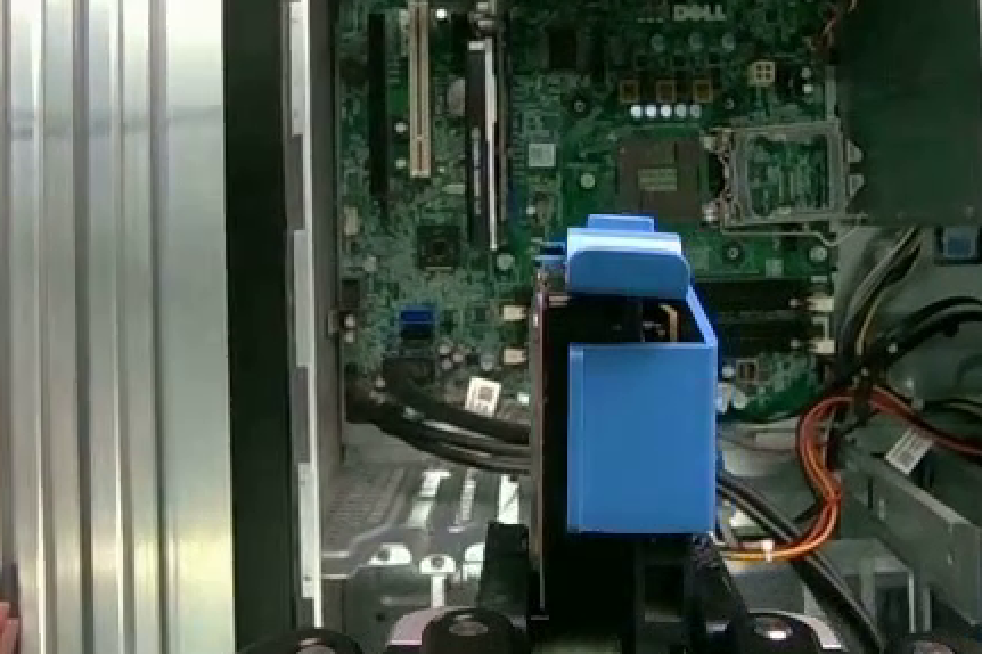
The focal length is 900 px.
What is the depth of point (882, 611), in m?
0.377
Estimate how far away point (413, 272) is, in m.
0.445
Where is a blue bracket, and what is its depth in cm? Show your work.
Position in the image: (643, 399)
Edges: (571, 375), (717, 373)
Size in the image = sqrt((717 - 571)^2 + (375 - 373)^2) = 146 px
Actual size ≈ 1.9 cm
Distance from the camera = focal length * actual size / size in the image = 900 * 1.9 / 146 = 11.7 cm
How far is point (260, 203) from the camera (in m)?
0.290
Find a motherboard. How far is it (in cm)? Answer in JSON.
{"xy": [527, 92], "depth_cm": 44.9}
